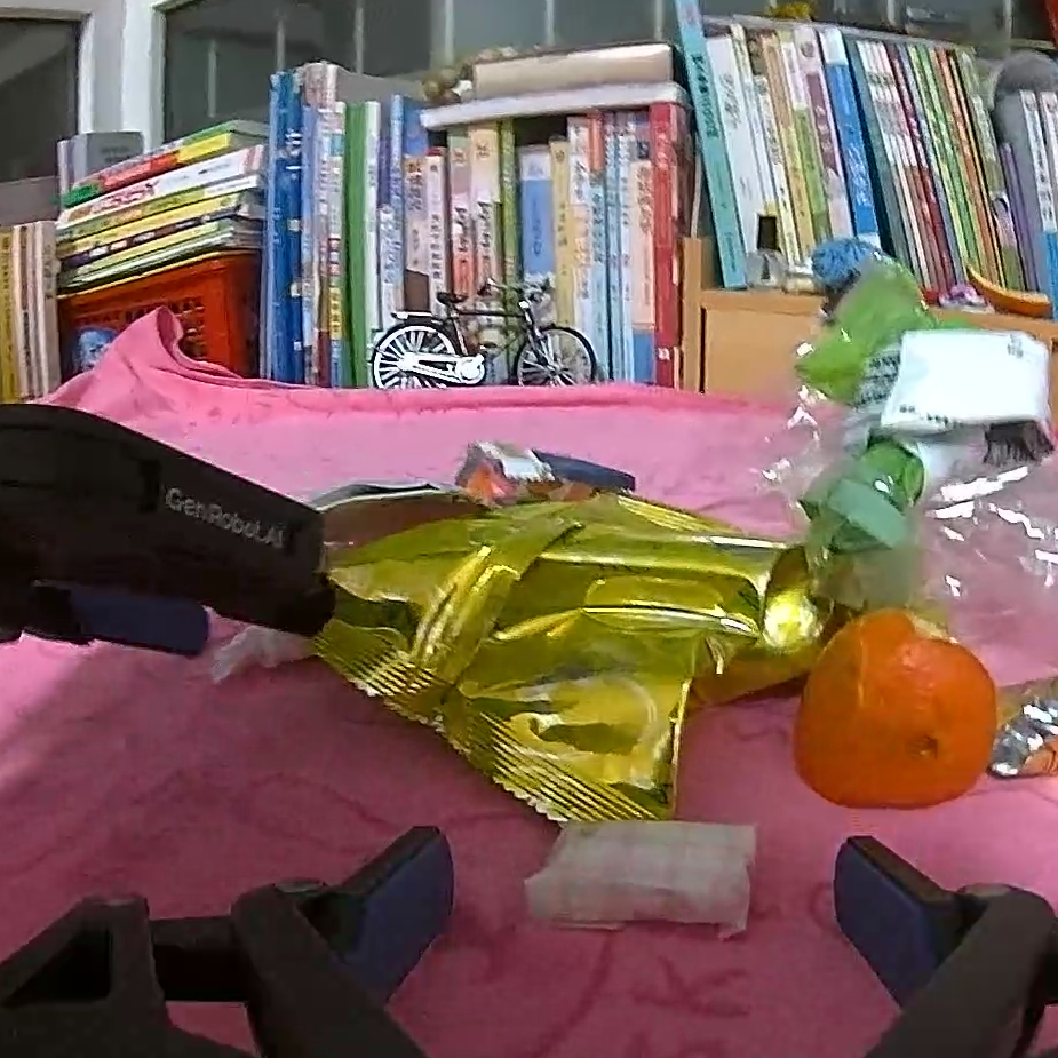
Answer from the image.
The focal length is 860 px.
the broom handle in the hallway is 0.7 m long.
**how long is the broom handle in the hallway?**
0.7 m

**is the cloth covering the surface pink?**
yes, the cloth is pink.

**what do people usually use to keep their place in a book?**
a bookmark

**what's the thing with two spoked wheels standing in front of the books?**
a model bicycle

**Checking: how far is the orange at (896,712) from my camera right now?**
about 7 inches

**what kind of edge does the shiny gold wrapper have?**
a ridged, zigzag edge

